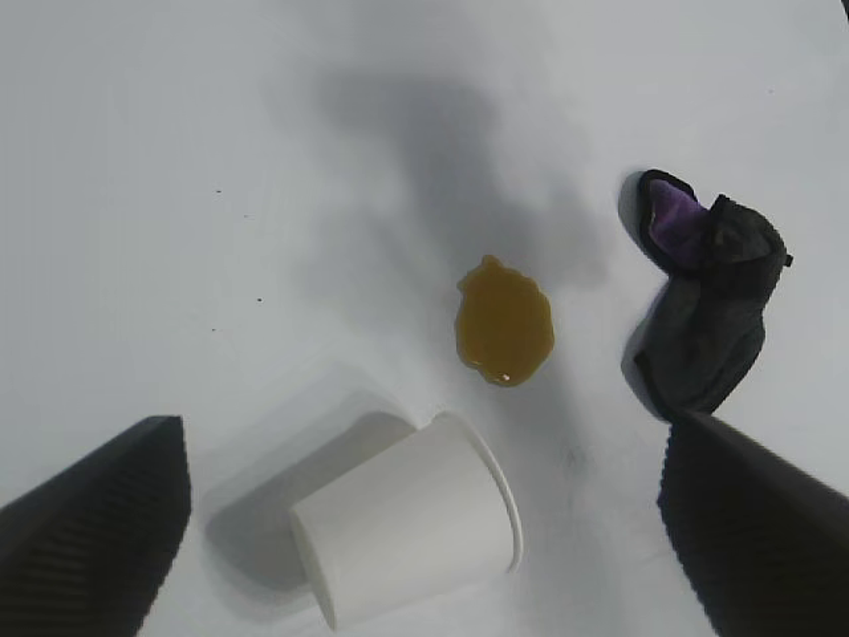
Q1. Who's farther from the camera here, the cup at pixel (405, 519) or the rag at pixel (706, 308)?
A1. rag

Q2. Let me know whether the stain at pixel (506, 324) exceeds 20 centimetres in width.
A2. No

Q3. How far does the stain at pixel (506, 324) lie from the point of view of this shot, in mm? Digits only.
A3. 368

